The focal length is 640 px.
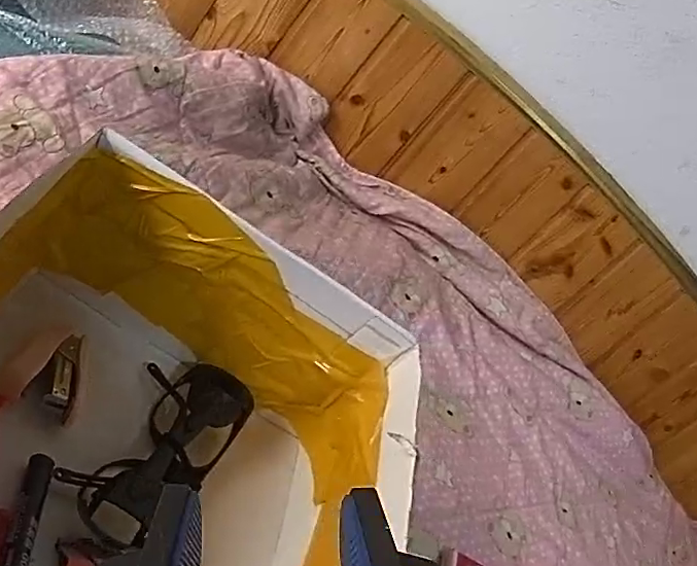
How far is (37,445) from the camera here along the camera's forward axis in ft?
0.973

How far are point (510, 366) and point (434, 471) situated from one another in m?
0.231

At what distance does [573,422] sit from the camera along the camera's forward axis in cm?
71.8

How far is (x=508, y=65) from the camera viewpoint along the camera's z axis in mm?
647

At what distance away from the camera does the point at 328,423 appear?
0.404 m

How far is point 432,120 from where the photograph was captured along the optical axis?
68.7cm

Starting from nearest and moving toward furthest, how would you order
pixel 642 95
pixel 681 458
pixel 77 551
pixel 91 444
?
pixel 77 551
pixel 91 444
pixel 642 95
pixel 681 458

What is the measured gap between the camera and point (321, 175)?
70.0cm

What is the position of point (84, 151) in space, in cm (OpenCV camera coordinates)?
(-13.5, -7.1, 30.6)

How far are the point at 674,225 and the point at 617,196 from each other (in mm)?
85

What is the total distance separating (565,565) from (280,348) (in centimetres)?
37.6

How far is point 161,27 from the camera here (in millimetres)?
620

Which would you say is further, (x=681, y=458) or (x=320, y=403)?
(x=681, y=458)

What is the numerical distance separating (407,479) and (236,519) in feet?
0.397

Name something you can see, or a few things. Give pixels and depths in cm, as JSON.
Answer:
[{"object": "beige stapler", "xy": [55, 373], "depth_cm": 31.6}, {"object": "wood-panelled wall", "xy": [475, 126], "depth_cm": 67.9}, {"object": "white box", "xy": [395, 425], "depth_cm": 32.5}, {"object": "black marker", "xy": [20, 547], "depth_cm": 24.6}]

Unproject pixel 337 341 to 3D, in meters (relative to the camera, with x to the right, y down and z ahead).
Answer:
(-0.007, 0.035, 0.379)

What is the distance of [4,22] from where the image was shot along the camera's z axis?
54.7 centimetres

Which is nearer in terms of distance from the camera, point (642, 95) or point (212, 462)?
point (212, 462)
